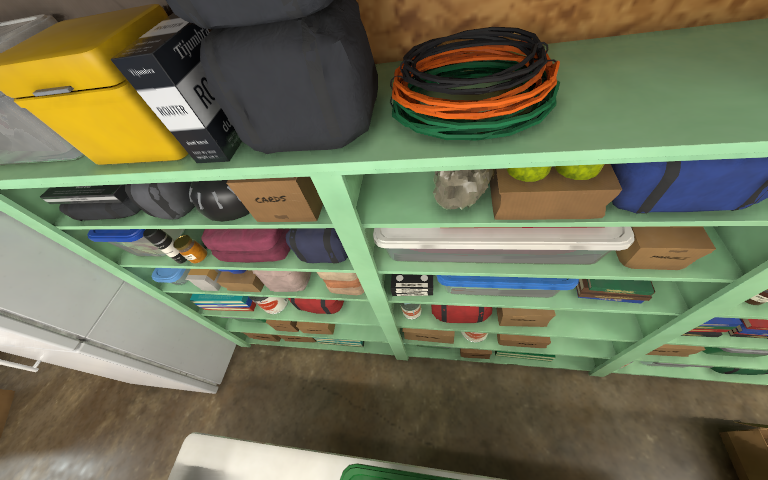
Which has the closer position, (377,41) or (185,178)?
(185,178)

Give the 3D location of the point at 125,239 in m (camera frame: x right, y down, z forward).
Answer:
(-1.049, -0.002, 1.225)

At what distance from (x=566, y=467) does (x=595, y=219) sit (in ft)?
5.313

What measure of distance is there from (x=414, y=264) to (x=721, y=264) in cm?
99.1

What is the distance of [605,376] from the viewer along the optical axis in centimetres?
188.3

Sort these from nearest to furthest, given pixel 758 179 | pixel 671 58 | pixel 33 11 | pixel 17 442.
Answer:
pixel 758 179 → pixel 671 58 → pixel 33 11 → pixel 17 442

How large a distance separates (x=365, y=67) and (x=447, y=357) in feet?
6.181

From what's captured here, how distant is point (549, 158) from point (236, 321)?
7.238 feet

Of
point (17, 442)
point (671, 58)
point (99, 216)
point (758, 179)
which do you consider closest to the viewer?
point (758, 179)

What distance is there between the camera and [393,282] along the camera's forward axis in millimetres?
1351

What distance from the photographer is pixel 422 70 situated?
2.563 ft

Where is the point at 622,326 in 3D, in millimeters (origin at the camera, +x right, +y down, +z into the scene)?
(1158, 420, 1465)

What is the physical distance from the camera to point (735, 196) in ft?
2.325

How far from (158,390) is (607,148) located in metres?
3.045

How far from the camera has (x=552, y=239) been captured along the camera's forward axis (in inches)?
36.70

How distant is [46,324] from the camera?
124.5 centimetres

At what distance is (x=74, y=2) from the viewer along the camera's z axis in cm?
81.7

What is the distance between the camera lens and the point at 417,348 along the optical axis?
2.118 m

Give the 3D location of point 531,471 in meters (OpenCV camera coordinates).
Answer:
(0.819, 1.286, 1.677)

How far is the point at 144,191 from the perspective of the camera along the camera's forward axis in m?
0.987

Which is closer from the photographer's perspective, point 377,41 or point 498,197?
point 498,197

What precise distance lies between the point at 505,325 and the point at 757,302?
0.894 meters
